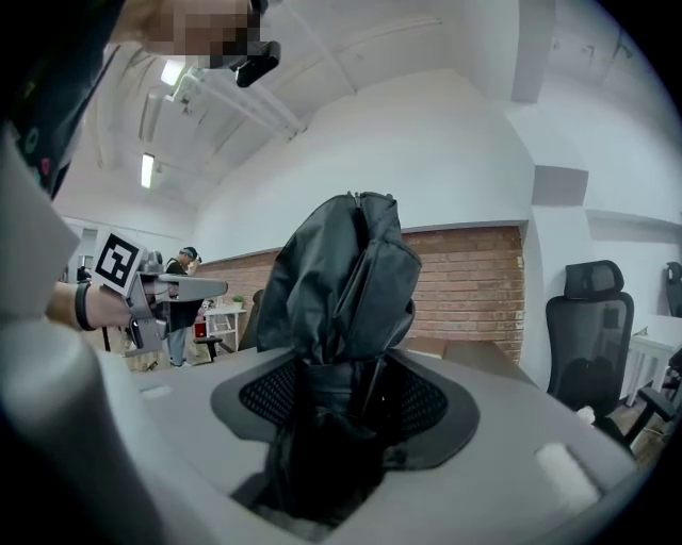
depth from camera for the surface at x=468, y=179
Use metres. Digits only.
0.68
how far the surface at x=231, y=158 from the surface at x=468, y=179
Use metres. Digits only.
3.09
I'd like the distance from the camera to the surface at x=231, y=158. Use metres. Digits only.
1.98
